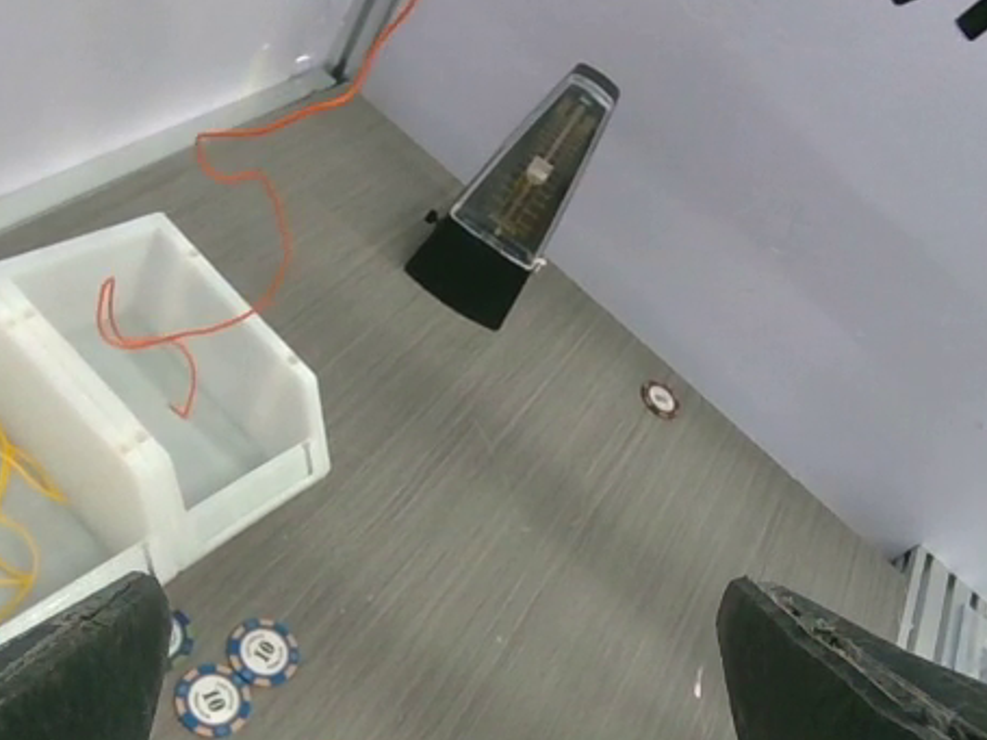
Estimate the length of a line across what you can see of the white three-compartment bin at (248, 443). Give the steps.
Real size ~ 18.6 cm
Edge pixels: (85, 235), (273, 506)
Size in pixels = sqrt((273 - 85)**2 + (506 - 235)**2) = 330 px
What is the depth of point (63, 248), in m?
0.516
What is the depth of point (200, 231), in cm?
68.3
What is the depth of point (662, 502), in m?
0.767
